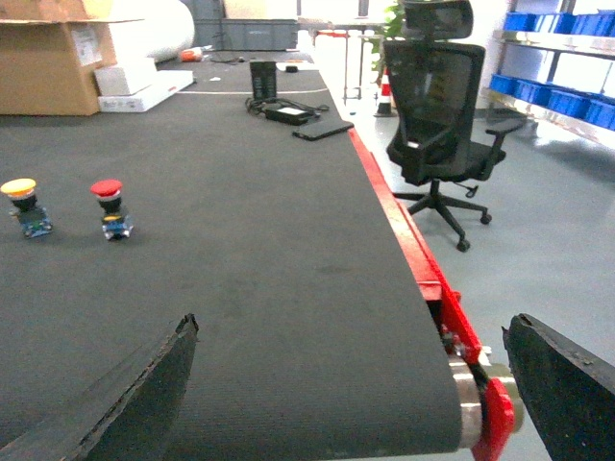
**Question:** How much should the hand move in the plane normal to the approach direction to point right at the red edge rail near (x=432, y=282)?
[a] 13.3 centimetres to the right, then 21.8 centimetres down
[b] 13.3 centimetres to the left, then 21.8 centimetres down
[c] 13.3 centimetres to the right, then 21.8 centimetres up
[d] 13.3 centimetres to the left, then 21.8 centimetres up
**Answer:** a

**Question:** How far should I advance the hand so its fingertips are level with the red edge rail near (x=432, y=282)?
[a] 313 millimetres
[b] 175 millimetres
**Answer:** a

